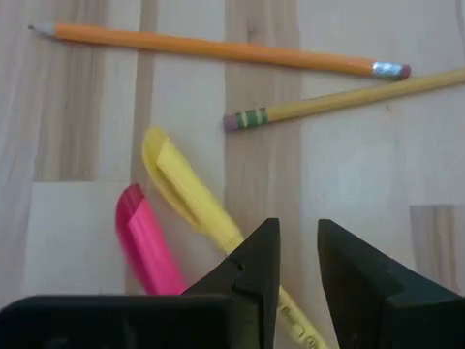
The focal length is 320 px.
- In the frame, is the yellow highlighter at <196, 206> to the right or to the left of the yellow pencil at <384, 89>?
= left
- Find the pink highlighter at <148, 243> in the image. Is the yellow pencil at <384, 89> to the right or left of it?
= right
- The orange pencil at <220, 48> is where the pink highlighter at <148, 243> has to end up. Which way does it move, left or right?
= right
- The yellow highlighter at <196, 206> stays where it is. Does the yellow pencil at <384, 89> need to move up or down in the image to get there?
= down
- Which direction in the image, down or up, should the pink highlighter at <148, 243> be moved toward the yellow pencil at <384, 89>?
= up
